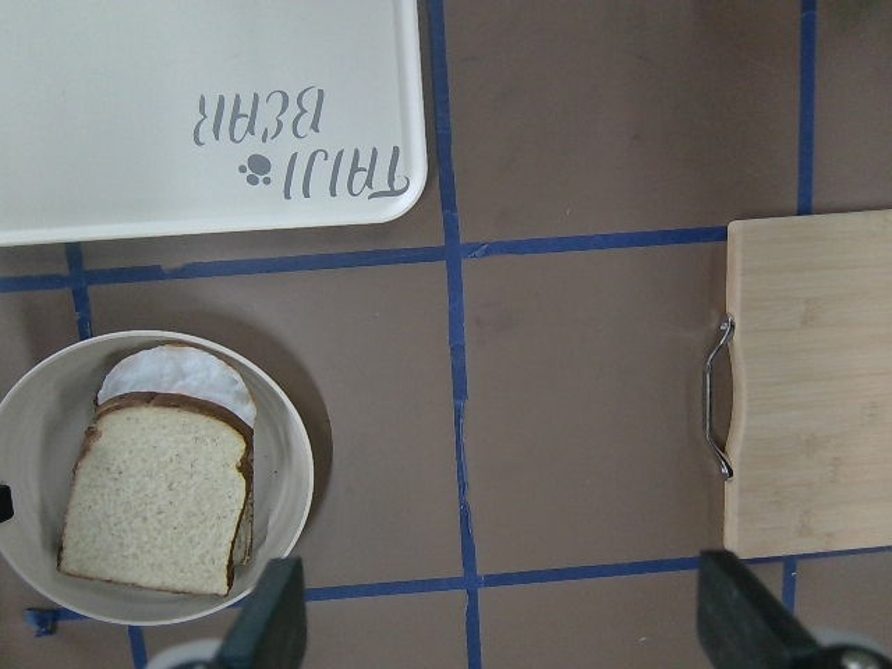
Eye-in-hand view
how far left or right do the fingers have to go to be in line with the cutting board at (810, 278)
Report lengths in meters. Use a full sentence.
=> To line the gripper up with the cutting board at (810, 278), it needs to move 0.226 m to the right.
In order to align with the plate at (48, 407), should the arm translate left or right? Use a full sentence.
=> In the photo, the plate at (48, 407) is found to the left of the gripper.
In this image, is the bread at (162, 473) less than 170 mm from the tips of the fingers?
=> no
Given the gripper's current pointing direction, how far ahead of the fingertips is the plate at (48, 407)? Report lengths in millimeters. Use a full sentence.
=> Along the gripper's pointing direction, the plate at (48, 407) lies ahead of the fingertips by 275 mm.
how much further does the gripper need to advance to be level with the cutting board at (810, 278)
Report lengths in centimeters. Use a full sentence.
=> The gripper's remaining advance to be level with the cutting board at (810, 278) is 27.7 cm.
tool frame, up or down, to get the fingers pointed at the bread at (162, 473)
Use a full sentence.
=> In the gripper frame, the vertical direction toward the bread at (162, 473) is down.
